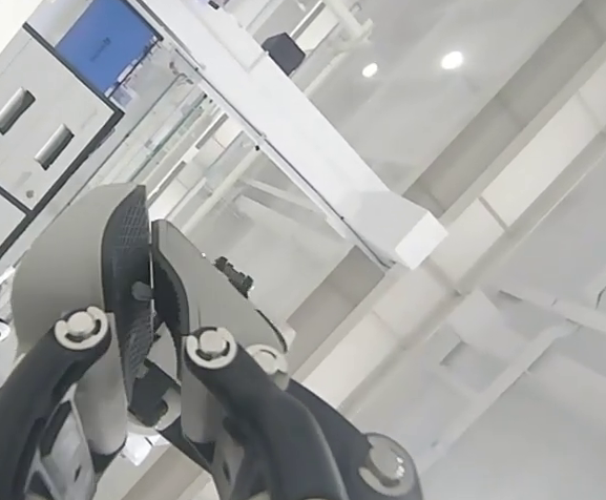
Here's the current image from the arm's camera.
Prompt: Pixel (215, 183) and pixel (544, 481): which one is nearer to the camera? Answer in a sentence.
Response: Pixel (215, 183) and pixel (544, 481) differ in depth, and the closer of them is pixel (544, 481).

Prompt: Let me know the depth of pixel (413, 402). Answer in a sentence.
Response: From the lens, pixel (413, 402) is about 3.51 m away.

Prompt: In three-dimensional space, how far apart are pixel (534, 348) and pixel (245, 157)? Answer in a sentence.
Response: Taking depth into account, pixel (534, 348) and pixel (245, 157) are 2.54 m apart.

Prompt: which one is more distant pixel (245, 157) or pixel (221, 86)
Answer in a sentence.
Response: Of pixel (245, 157) and pixel (221, 86), the more remote from the camera is pixel (245, 157).

